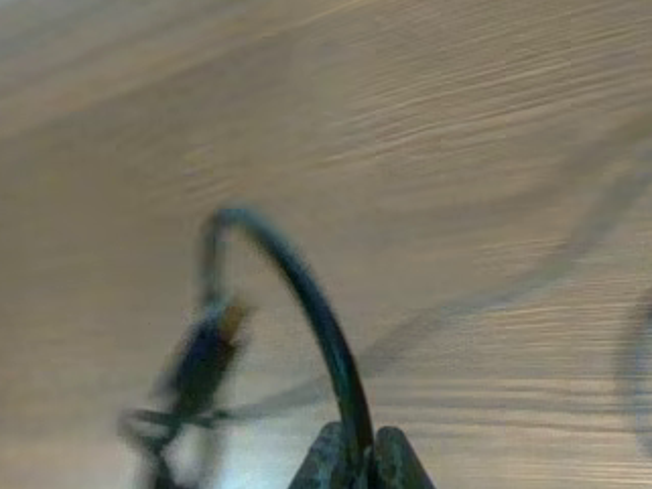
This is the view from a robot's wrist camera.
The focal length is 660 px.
Question: Is the spot at pixel (533, 358) farther from the camera than the spot at pixel (55, 169)? (Y/N)
Answer: N

Question: So how far away from us is the spot at pixel (265, 299) in this picture in cm? Number only.
Answer: 46.9

Question: Am I right that the spot at pixel (45, 329) is closer to the camera than the spot at pixel (439, 406), or not? (Y/N)
Answer: N

Question: Find the depth of the spot at pixel (72, 431). Measure in cm. Number only.
Answer: 58.7

